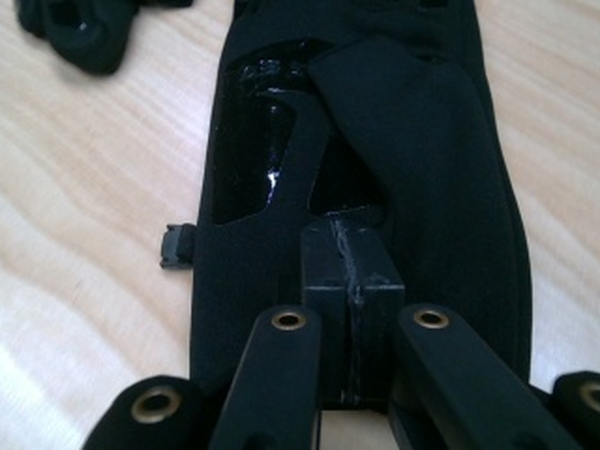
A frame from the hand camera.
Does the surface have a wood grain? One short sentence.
Yes, the surface has a wood grain.
checking depth order, the surface at column 387, row 66 or the surface at column 546, row 381 nearer the camera?
surface at column 546, row 381
Is the surface at column 576, row 222 more distant from the camera than 10 inches? (Y/N)
N
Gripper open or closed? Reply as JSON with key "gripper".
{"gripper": "closed"}
camera to the surface at column 353, row 42 longer than camera to the surface at column 338, row 312? (Y/N)
Y
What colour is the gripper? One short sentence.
The gripper is black.
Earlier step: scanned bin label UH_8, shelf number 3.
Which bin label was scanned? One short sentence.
The scanned bin label was UH_8.
Is the black glove @ column 355, row 141 more distant from the camera than 2.8 inches? (Y/N)
Y
